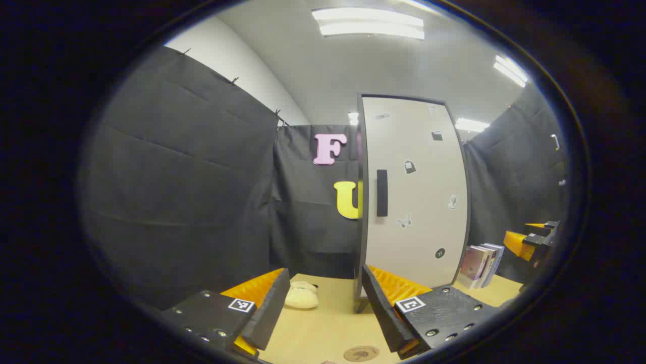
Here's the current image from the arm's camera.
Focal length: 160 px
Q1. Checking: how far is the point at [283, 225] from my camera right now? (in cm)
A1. Approximately 118.2 centimeters

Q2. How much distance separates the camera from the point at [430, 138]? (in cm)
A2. Approximately 51.4 centimeters

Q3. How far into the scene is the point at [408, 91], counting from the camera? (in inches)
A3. Approximately 83.7 inches

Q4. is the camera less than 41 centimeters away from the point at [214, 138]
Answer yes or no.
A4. No

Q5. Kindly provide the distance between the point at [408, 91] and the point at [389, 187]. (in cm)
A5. Approximately 282.5 centimeters

